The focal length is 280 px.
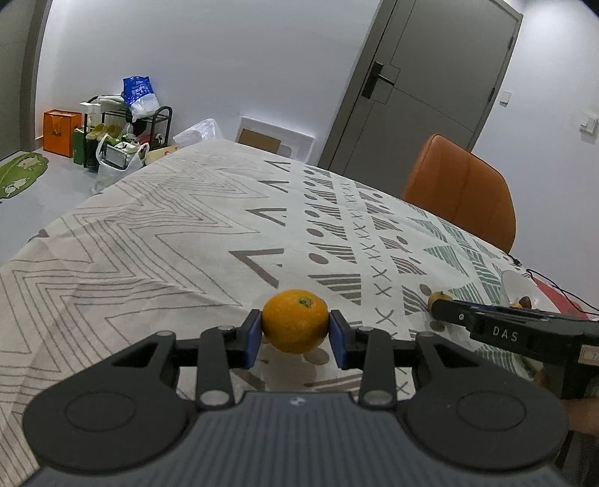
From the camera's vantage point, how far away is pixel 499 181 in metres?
0.698

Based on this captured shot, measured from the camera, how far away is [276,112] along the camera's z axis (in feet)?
4.749

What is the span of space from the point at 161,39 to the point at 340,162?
1.386 metres

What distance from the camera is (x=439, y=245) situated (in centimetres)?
36.7

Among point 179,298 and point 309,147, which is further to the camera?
point 309,147

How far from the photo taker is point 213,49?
1235 mm

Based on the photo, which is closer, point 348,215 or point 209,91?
point 348,215

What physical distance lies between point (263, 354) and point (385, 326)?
0.338ft

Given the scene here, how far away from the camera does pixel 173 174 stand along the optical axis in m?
0.291

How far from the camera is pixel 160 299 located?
6.21 inches

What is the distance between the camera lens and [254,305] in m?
0.183

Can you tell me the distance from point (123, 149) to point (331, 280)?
4.896ft

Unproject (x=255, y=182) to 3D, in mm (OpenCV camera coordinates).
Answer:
(-52, -84, 336)

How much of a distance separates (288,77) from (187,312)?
5.029 feet

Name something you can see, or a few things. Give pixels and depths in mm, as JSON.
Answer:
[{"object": "table", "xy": [157, 239], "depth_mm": 196}]

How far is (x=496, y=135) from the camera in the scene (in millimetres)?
1187

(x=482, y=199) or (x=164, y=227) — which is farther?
(x=482, y=199)

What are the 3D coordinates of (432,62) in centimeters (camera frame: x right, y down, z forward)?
(77.1, -106.8, 117.9)
